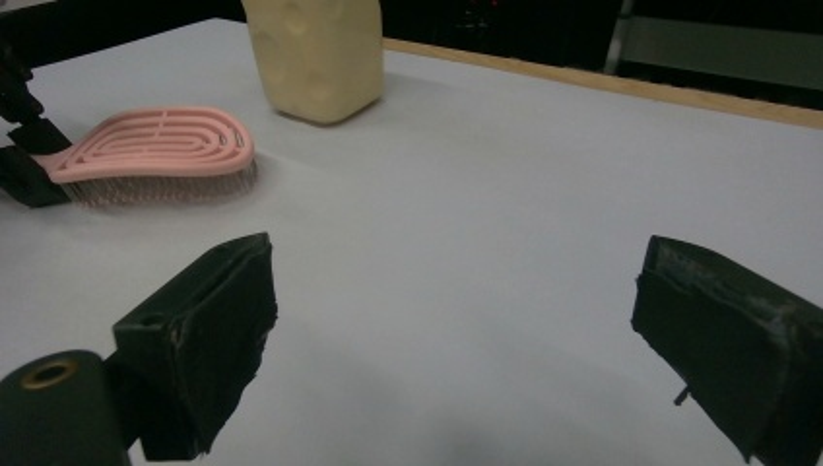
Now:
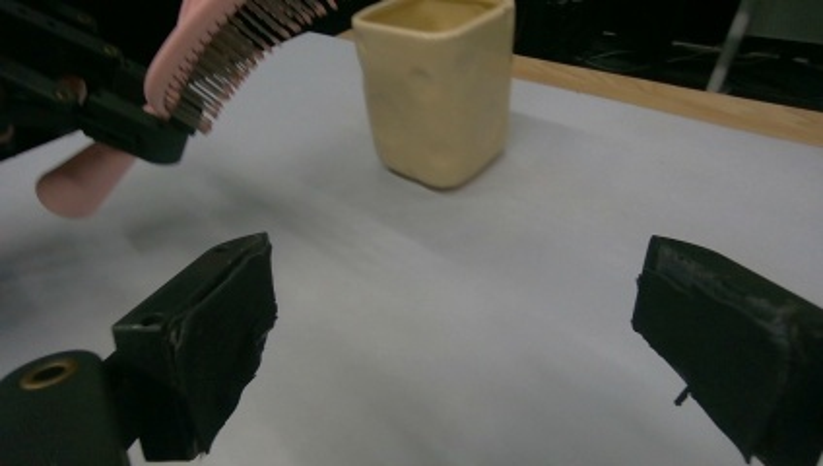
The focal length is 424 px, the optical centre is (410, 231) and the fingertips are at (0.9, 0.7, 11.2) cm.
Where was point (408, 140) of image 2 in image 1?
[290, 76]
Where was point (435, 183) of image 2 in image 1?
[318, 119]
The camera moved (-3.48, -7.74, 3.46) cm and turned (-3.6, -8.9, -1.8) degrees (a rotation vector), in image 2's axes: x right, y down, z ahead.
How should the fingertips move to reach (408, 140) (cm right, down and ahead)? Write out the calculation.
Same point in image 1: (290, 76)
Lens distortion: small
Corrected for the turn = (290, 76) rotated by (3.6, 8.9, 1.8) degrees = (362, 48)
Disparity in y = 48 - 140 = -92 px
Pixels from centre = 48 - 231 = -183 px
Depth = (focal length * move down - pixels from centre * move ahead) / disparity = (424 * (-7.74) - (-183) * 3.46) / (-92) = (-3281.76 - (-633.18)) / (-92) = -2648.58 / (-92) = 28.8 cm
Right of the camera = (x - centre x) * depth / focal length = (408 - 410) * 28.8 / 424 = -0.1 cm
Down from the camera = (y - centre y) * depth / focal length = (140 - 231) * 28.8 / 424 = -6.2 cm
From the fingertips = (right, down, depth) - fingertips = (-0.1, -6.2, 28.8) - (0.9, 0.7, 11.2) = (-1.0, -6.9, 17.6) cm
Would closing now pinch that exact spot? no
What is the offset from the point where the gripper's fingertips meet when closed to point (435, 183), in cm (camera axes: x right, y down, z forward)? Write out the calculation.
Same point in image 1: (318, 119)
Lens distortion: small
Corrected for the turn = (318, 119) rotated by (3.6, 8.9, 1.8) degrees = (388, 91)
Disparity in y = 91 - 183 = -92 px
Pixels from centre = 91 - 231 = -140 px
Depth = (focal length * move down - pixels from centre * move ahead) / disparity = (424 * (-7.74) - (-140) * 3.46) / (-92) = (-3281.76 - (-484.4)) / (-92) = -2797.36 / (-92) = 30.4 cm
Right of the camera = (x - centre x) * depth / focal length = (435 - 410) * 30.4 / 424 = 1.8 cm
Down from the camera = (y - centre y) * depth / focal length = (183 - 231) * 30.4 / 424 = -3.4 cm
From the fingertips = (right, down, depth) - fingertips = (1.8, -3.4, 30.4) - (0.9, 0.7, 11.2) = (0.9, -4.1, 19.2) cm
Would closing now pinch that exact spot? no
